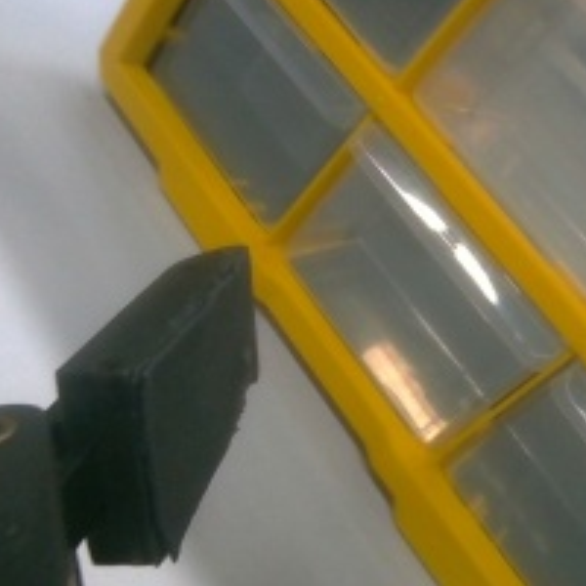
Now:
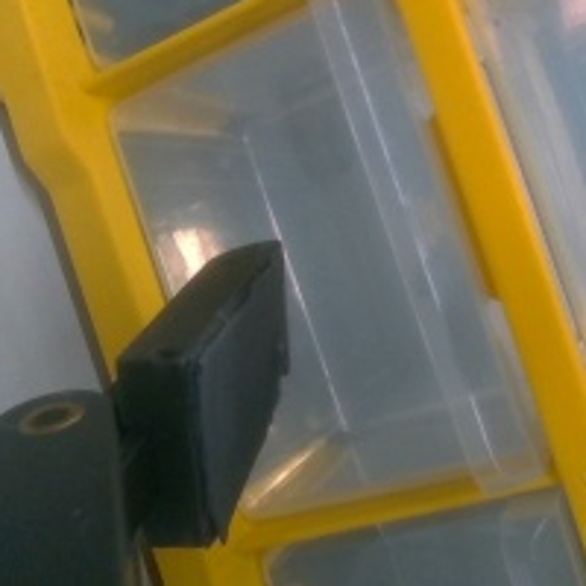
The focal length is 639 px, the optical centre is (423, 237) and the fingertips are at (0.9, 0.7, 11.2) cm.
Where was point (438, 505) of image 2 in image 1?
[514, 396]
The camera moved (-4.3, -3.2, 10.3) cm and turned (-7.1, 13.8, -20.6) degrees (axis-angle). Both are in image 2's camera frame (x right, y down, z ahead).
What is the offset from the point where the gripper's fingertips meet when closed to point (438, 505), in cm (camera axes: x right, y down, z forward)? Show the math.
In image 1: (514, 396)
Lens distortion: small
With the camera's turn undone = (514, 396) rotated by (7.1, -13.8, 20.6) degrees = (315, 310)
Disparity in y = 310 - 505 = -195 px
Pixels from centre = 310 - 237 = 73 px
Depth = (focal length * move down - pixels from centre * move ahead) / disparity = (639 * (-3.2) - 73 * 10.3) / (-195) = (-2044.8 - 751.9) / (-195) = -2796.7 / (-195) = 14.3 cm
Right of the camera = (x - centre x) * depth / focal length = (438 - 423) * 14.3 / 639 = 0.3 cm
Down from the camera = (y - centre y) * depth / focal length = (505 - 237) * 14.3 / 639 = 6.0 cm
From the fingertips = (right, down, depth) - fingertips = (0.3, 6.0, 14.3) - (0.9, 0.7, 11.2) = (-0.6, 5.3, 3.1) cm
Is that point where the fingertips would close? no
